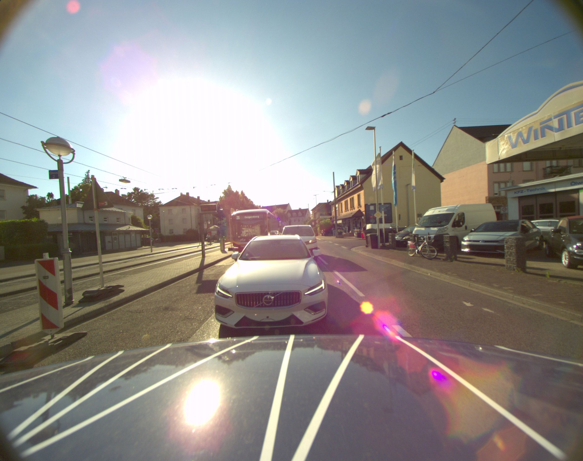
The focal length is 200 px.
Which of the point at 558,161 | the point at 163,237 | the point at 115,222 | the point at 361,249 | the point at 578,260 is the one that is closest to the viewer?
the point at 578,260

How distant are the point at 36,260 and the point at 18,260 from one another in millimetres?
1119

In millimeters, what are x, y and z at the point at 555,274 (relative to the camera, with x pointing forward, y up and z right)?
(5872, -1191, 7551)

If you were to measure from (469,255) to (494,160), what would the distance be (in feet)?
13.6

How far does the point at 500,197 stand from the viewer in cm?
2926

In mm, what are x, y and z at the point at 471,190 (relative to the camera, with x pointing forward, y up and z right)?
(31841, 6515, 27781)

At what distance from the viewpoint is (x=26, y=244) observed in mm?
18738

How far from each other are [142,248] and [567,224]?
3779 cm

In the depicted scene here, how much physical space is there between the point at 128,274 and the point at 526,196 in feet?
87.3

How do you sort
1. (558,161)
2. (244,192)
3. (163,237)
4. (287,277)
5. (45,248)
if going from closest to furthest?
(287,277)
(558,161)
(45,248)
(163,237)
(244,192)

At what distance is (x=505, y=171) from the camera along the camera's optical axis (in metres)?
29.1

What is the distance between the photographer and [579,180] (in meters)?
12.7

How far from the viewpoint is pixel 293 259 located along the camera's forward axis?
205 inches

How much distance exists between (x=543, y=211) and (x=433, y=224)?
1297 cm

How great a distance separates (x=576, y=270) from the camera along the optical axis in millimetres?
5667

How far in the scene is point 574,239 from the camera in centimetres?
585

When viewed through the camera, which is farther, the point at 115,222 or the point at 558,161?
the point at 115,222

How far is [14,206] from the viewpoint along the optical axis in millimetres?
30134

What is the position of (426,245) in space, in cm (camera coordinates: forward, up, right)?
(902, -54, 589)

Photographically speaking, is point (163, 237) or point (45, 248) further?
point (163, 237)

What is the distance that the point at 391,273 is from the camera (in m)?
7.72

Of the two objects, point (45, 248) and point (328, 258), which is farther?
point (45, 248)

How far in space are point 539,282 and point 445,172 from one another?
130 ft
